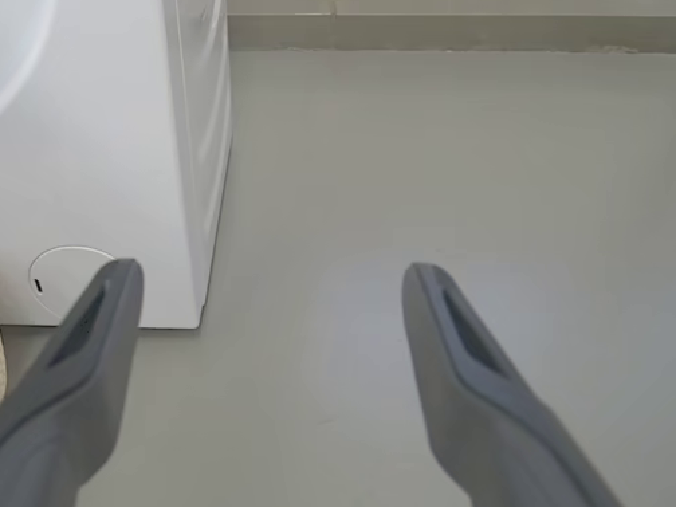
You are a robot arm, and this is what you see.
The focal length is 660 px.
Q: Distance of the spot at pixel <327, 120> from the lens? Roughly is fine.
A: 102cm
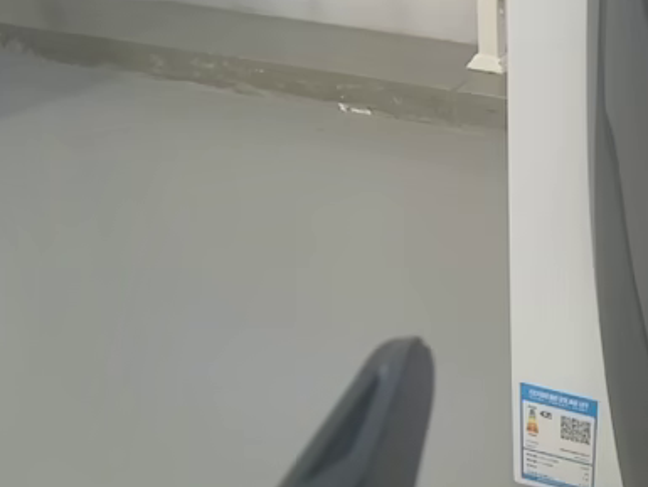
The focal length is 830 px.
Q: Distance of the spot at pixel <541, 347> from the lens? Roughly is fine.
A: 60cm
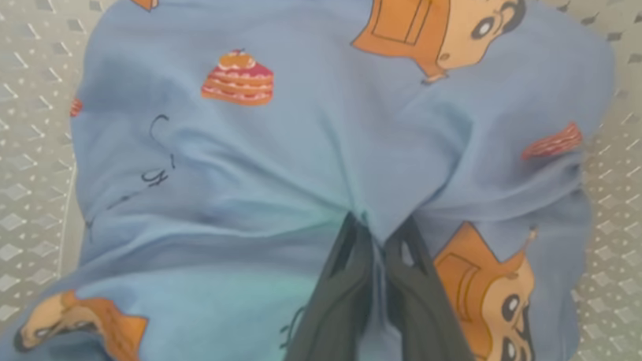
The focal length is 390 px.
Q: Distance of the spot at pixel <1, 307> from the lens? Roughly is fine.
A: 17cm
